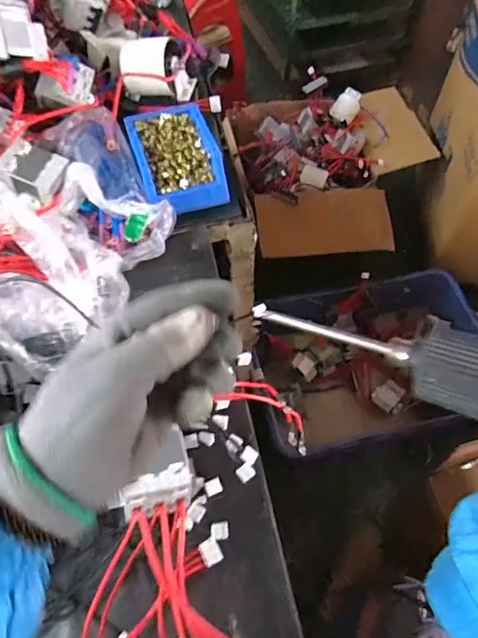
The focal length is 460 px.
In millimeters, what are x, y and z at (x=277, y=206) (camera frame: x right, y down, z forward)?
(110, -317, 1301)

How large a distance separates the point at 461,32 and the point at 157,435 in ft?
5.52

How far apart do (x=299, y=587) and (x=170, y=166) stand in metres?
1.00

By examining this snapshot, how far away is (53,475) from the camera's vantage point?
0.692ft

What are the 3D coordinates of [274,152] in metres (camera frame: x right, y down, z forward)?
(0.115, -0.537, 1.490)

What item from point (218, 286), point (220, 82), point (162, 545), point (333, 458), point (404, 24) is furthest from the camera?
point (404, 24)

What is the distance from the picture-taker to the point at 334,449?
1.16 m

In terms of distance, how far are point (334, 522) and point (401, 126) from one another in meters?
1.13

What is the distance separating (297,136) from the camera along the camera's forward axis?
1480mm

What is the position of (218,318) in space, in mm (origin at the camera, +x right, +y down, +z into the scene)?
(-12, 0, 263)

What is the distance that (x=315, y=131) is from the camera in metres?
1.48

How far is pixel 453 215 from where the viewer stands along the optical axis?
52.09 inches

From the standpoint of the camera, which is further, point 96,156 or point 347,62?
point 347,62

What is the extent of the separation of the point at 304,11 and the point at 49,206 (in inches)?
62.50

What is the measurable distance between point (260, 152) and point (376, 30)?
38.59 inches

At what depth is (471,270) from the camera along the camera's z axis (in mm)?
1437

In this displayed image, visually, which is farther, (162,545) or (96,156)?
(96,156)

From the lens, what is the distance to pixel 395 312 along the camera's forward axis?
1.37 meters

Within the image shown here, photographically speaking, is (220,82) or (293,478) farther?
(220,82)

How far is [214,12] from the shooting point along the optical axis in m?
1.62

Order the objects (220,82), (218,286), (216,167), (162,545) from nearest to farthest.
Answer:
(218,286), (162,545), (216,167), (220,82)

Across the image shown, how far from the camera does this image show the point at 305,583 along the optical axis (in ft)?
3.60

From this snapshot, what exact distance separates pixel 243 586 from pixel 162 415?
0.23 m
